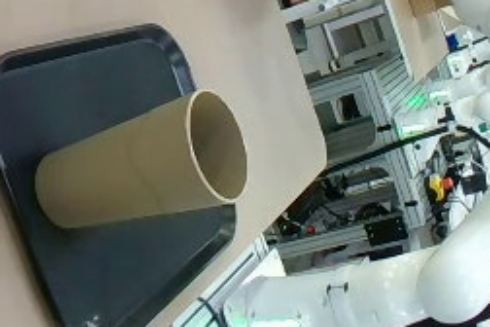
<question>Which direction in the image, down or up, should the cup be moved toward the black tray located at <111, 275>?
[A] down
[B] up</question>
<answer>[A] down</answer>
<question>is the cup narrow enough for a gripper opening of 5 cm?
[A] Yes
[B] No</question>
<answer>[B] No</answer>
